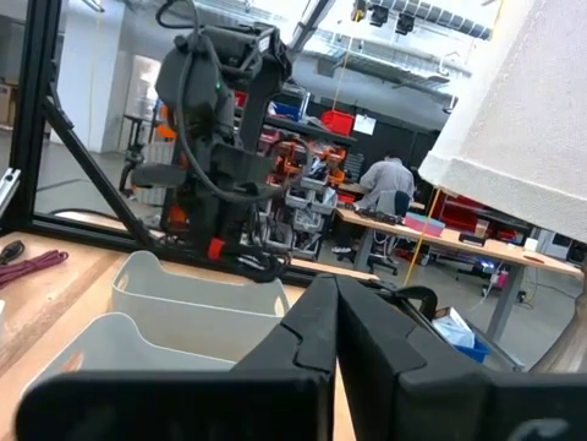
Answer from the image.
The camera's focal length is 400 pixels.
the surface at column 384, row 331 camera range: 7.1 cm
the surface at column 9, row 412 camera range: 31.6 cm
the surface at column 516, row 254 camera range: 262.6 cm
